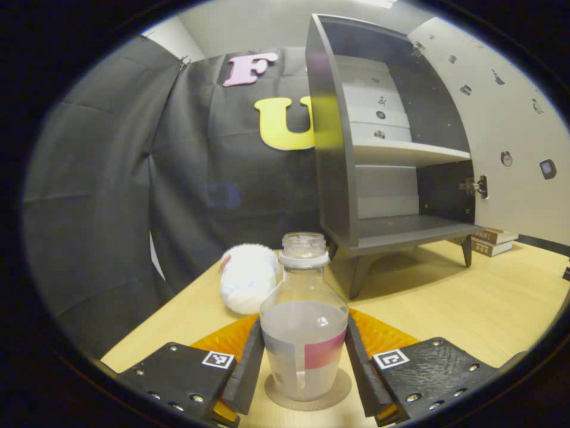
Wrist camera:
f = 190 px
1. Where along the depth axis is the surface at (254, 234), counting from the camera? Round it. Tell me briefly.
That's 31 inches.
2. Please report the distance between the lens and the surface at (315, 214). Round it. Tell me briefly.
Estimated at 30 inches.
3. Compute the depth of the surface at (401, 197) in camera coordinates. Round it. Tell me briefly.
23 inches or so.
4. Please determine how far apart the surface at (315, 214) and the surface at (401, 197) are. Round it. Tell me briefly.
Straight line: 14 inches.
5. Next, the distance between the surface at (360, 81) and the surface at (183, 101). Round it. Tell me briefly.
roughly 35 inches
